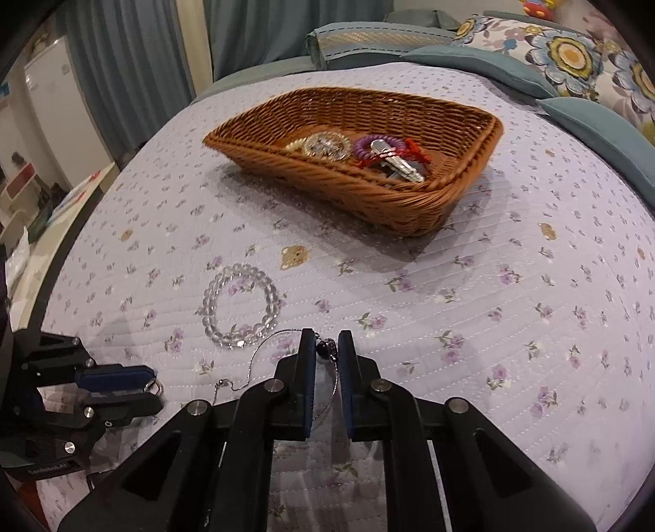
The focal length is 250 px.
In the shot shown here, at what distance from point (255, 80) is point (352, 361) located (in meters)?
1.352

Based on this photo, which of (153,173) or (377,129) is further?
(153,173)

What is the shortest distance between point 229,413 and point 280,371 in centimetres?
2.8

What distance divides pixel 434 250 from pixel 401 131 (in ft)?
0.544

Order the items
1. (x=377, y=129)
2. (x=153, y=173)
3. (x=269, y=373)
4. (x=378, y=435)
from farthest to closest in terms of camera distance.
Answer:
(x=153, y=173) → (x=377, y=129) → (x=269, y=373) → (x=378, y=435)

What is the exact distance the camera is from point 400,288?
0.498 ft

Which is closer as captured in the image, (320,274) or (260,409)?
(260,409)

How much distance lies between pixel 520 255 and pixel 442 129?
157mm

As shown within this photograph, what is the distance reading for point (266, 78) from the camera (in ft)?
3.077

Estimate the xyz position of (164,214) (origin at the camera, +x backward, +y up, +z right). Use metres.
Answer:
(-0.238, 0.066, -0.184)

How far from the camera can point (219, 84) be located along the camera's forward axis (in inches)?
45.83

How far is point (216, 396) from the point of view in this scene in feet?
0.402

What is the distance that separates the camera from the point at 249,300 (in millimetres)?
162

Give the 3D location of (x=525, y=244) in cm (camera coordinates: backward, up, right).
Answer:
(-15.3, 2.2, 15.9)

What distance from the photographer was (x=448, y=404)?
0.066m

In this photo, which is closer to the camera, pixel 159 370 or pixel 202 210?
pixel 159 370

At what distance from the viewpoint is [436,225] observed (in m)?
0.172

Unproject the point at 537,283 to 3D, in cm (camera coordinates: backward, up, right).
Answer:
(-13.2, -0.8, 15.0)

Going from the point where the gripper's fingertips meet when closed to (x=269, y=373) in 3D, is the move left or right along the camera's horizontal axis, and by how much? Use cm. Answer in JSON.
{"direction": "left", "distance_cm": 3.3}

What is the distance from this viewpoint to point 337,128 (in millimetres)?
300

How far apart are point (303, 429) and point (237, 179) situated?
26.9 cm

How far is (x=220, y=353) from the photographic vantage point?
0.140m

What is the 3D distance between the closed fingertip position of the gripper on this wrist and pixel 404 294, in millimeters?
55

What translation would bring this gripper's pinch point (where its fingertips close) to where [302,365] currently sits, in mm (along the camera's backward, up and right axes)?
(38, 1, -10)

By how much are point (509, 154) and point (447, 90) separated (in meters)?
0.339

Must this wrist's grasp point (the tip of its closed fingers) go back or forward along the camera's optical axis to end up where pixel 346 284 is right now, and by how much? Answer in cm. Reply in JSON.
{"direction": "forward", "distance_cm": 3.1}

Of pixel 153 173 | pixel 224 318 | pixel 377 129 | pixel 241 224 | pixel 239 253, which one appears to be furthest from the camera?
pixel 153 173
